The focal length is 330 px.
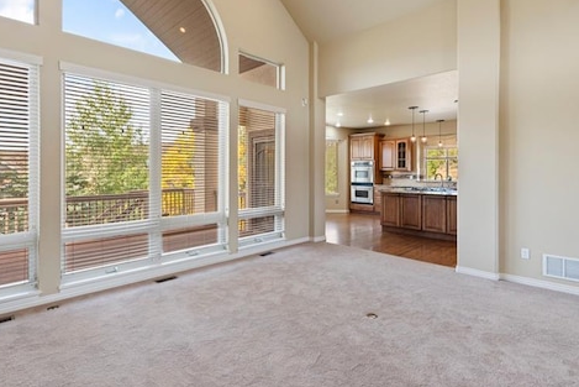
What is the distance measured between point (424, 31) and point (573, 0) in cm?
158

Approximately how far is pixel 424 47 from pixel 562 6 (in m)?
1.48

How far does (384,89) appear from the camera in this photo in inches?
221

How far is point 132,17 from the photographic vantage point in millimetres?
3704

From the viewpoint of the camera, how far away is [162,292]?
3.54 m

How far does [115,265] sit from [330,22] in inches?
188

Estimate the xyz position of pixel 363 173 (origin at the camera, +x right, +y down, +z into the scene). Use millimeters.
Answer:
(2337, -675, 10820)

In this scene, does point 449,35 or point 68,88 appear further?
point 449,35

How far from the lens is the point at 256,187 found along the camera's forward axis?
5.25m

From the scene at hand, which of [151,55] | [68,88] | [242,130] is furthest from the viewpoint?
[242,130]

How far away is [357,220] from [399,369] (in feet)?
23.4

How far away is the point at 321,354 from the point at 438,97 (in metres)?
5.70

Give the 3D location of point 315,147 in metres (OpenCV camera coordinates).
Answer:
(0.45, -0.85, 6.07)

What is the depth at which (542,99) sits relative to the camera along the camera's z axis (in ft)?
12.6

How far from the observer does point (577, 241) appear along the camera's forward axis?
12.3 ft

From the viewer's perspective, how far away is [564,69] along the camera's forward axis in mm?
3669

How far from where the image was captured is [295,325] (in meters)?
2.83

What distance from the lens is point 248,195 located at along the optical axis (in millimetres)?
5123

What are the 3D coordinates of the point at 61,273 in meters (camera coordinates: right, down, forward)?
(-2.28, 0.79, 3.28)

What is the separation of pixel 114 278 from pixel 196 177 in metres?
1.54

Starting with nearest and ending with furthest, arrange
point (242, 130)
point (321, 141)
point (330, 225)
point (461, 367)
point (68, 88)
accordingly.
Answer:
point (461, 367) → point (68, 88) → point (242, 130) → point (321, 141) → point (330, 225)

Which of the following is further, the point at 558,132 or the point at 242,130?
the point at 242,130

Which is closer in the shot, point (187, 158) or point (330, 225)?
point (187, 158)
